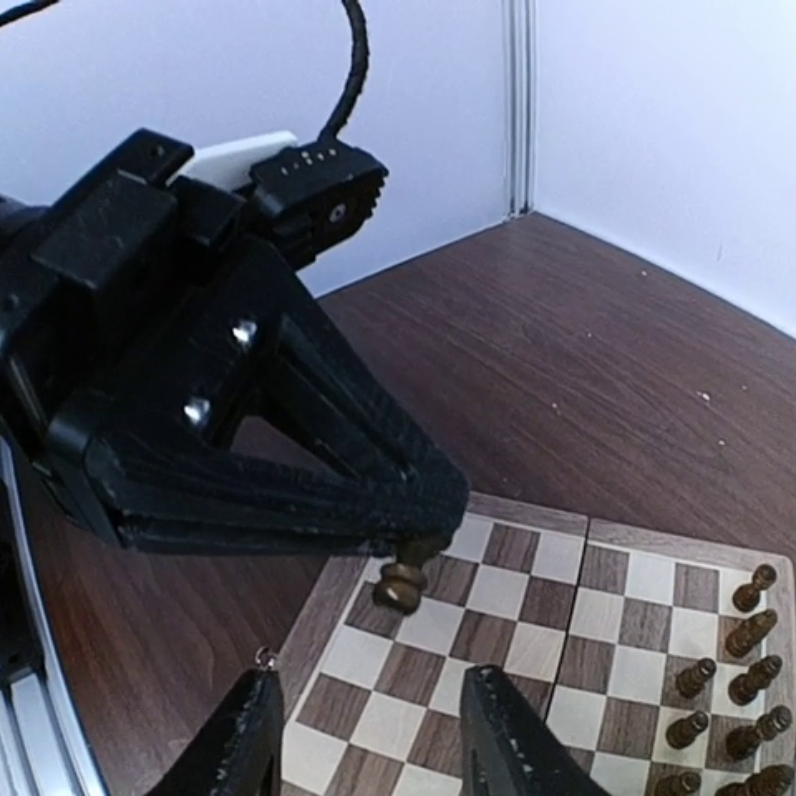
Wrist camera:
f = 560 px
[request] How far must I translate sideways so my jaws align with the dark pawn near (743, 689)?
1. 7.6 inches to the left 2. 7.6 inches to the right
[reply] 2
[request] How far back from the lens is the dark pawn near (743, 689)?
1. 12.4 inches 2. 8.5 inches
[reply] 2
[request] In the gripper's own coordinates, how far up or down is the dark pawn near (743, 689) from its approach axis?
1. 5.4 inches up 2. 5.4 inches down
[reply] 2
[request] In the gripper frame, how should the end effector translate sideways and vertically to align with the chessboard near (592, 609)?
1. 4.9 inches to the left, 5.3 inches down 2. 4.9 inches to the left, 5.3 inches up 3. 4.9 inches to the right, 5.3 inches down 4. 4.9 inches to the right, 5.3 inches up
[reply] 3
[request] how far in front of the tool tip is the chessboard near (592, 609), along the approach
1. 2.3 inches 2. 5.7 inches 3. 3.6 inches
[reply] 2
